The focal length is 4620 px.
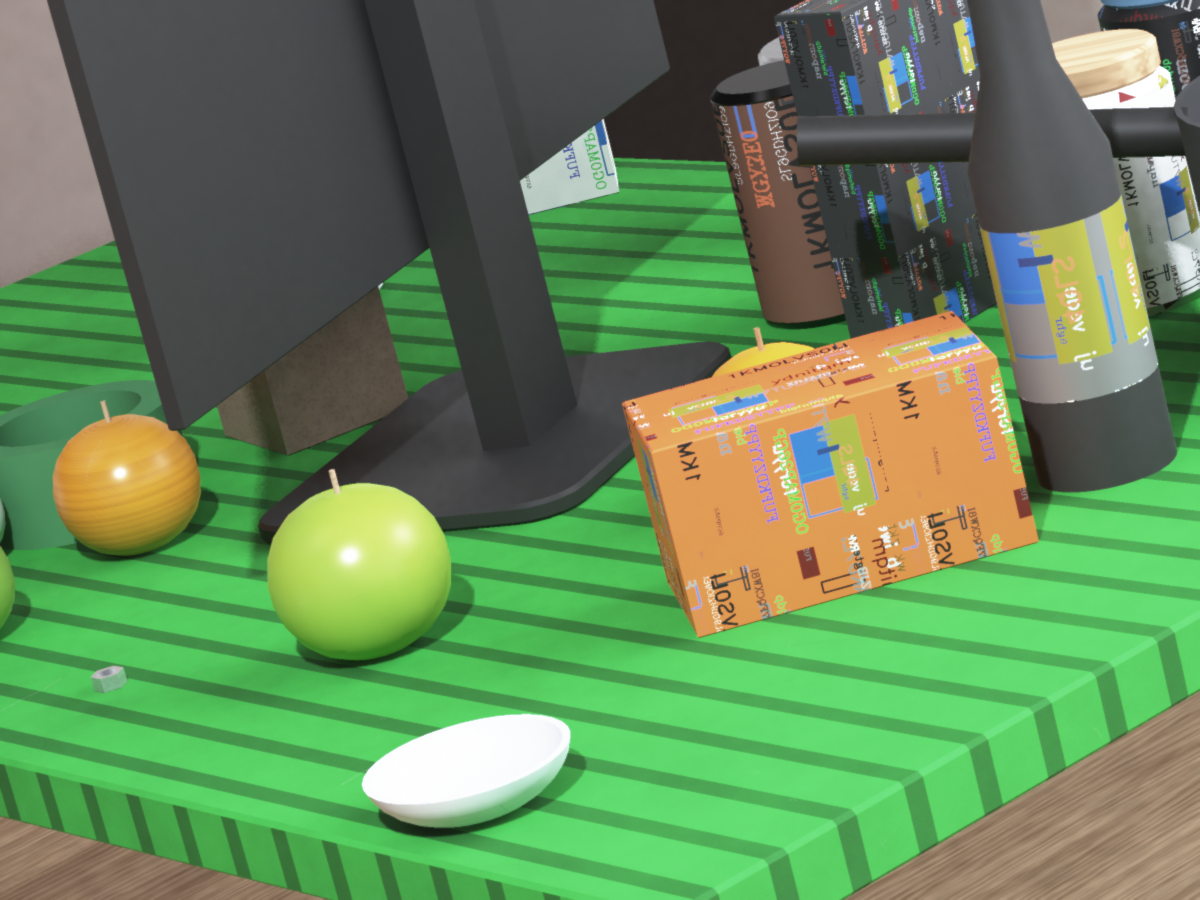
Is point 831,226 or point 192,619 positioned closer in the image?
point 192,619

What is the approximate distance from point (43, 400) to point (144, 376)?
0.648 ft

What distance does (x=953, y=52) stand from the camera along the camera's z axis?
220.3cm

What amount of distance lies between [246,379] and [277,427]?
288 mm

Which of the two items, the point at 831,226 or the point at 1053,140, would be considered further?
the point at 831,226

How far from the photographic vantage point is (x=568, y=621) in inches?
76.16

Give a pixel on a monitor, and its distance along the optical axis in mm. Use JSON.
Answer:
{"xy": [349, 184], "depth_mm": 2084}

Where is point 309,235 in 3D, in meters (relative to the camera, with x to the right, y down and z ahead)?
(-0.129, -0.095, 2.049)

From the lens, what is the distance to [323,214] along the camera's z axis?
206.2 cm

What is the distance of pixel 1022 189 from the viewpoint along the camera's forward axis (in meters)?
1.893

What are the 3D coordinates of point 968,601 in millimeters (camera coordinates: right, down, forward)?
(146, 60, 1837)

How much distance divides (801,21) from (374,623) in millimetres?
410

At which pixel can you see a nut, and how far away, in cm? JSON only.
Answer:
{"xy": [108, 679], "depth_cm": 199.3}

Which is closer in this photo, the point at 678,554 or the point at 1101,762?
the point at 678,554

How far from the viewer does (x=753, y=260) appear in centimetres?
227.6

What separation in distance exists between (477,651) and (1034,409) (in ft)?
0.832

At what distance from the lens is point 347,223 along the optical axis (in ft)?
6.823

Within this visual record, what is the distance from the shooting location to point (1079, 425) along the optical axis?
6.303 ft

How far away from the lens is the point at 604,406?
219.2cm
